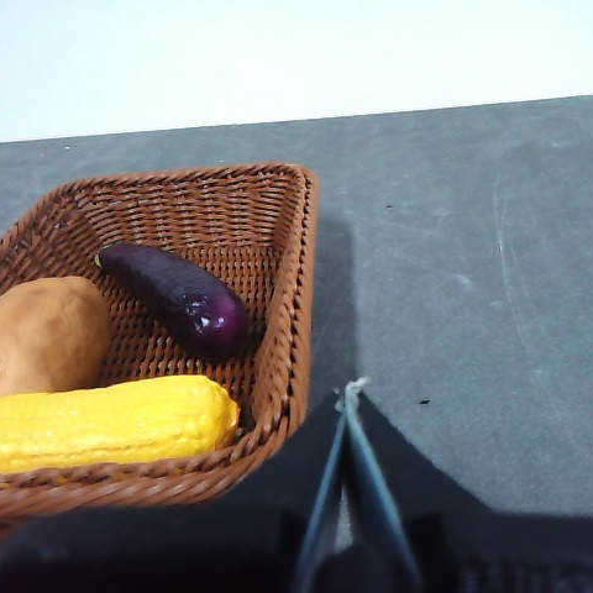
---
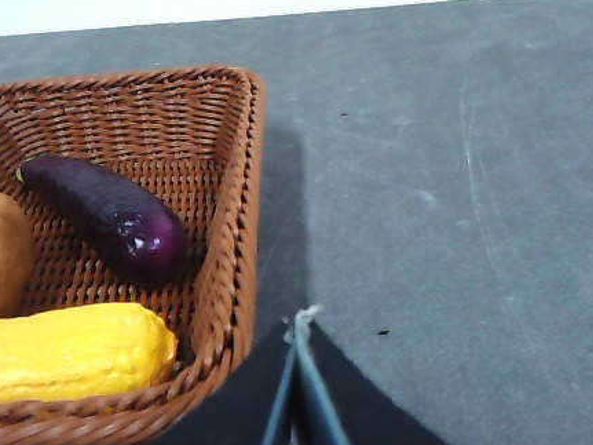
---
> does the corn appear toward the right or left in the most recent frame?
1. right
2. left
2. left
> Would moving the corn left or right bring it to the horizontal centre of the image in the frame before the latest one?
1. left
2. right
2. right
